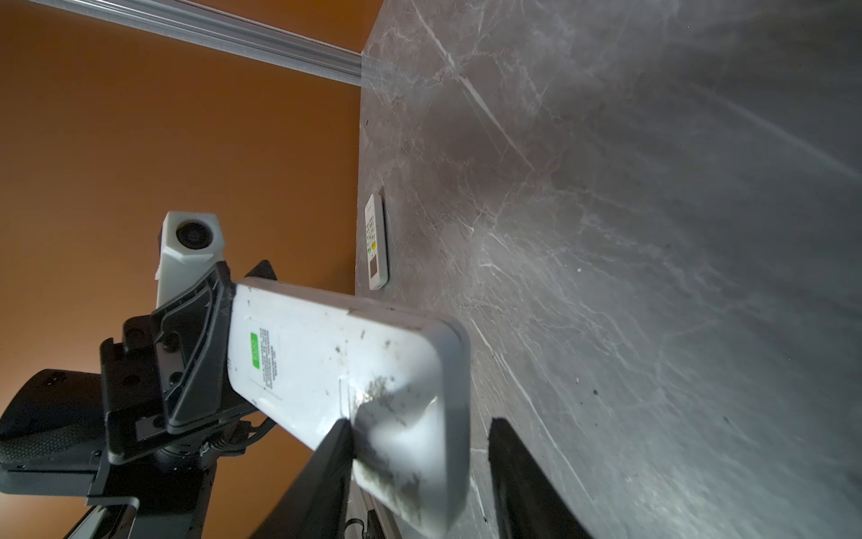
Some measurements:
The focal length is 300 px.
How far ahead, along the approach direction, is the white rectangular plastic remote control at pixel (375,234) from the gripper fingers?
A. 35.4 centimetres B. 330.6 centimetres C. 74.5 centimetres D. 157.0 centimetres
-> A
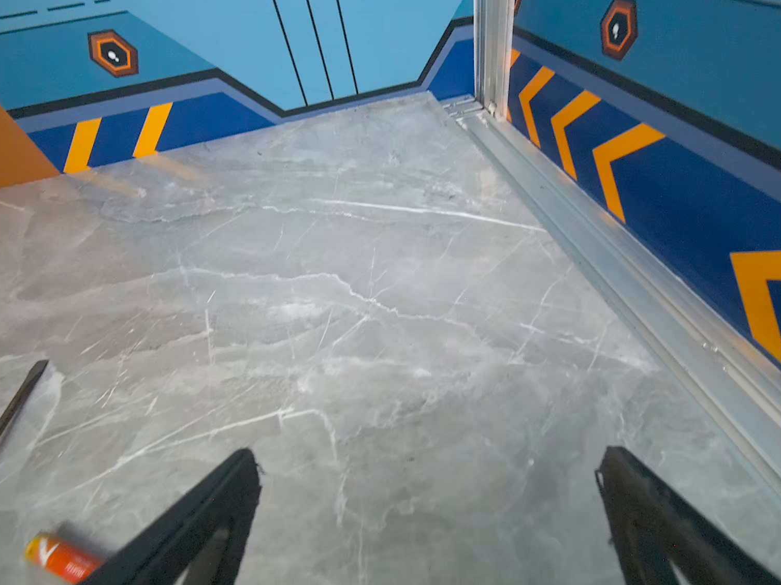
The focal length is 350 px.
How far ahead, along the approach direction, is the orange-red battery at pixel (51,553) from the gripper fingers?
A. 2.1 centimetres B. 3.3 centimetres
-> B
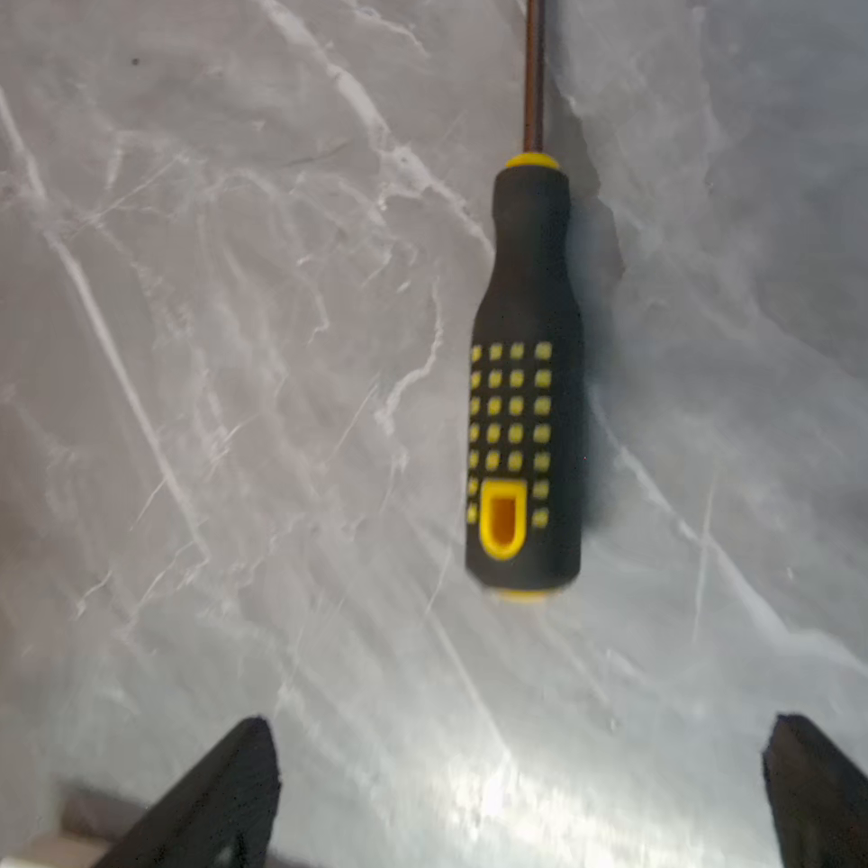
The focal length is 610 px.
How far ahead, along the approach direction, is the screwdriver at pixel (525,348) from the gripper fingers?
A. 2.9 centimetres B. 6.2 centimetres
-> B
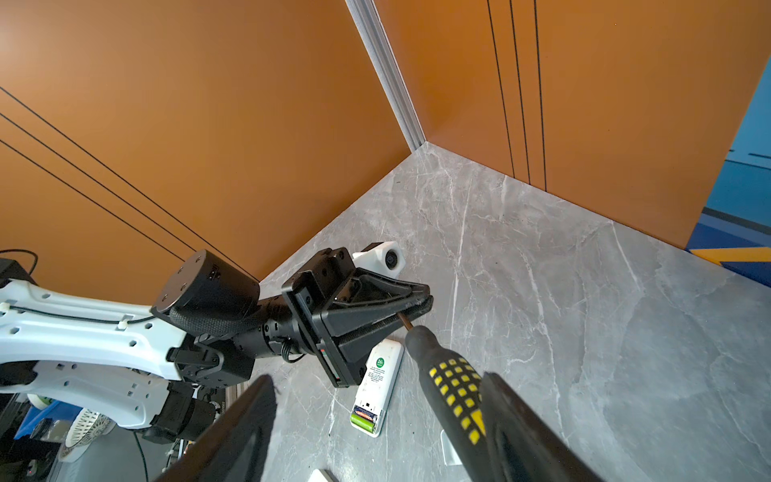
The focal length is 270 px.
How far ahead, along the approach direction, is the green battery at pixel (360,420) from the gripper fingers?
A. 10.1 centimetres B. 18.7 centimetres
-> B
